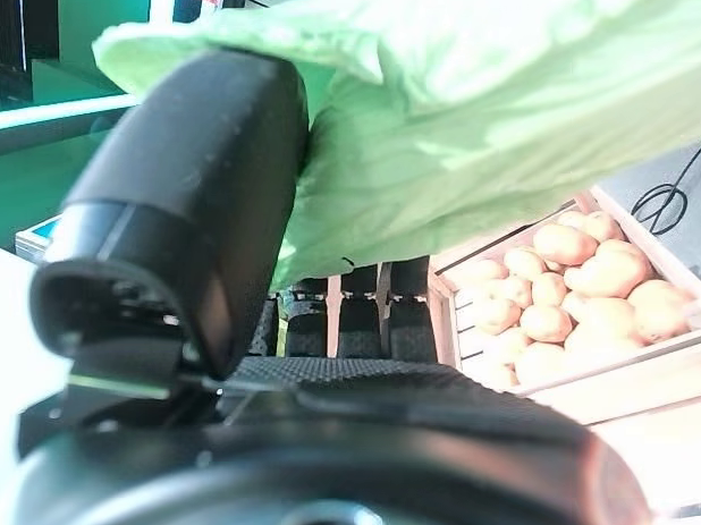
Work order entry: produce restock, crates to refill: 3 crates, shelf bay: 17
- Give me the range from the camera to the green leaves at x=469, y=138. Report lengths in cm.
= 9.9
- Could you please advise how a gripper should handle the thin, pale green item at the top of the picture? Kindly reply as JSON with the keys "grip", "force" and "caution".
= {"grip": "hold it over a broad area between the thumb and fingers", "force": "light", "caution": "it looks thin and wrinkled, so avoid pulling or squeezing hard, as it may tear"}
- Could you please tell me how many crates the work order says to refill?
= The work order says to refill 3 crates.
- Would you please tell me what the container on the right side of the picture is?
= It is a light-coloured crate that appears to be made of wooden slats.
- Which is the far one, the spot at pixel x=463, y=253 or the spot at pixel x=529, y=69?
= spot at pixel x=463, y=253
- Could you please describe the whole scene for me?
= A black robotic hand fills much of the foreground, with a thin, pale green, leaf-like item across the top of the view. To the right is a slatted crate of rounded, tan items that look like potatoes, with a looped black cable on the grey floor beyond it. The lighting is very bright, and parts of the picture are washed out.
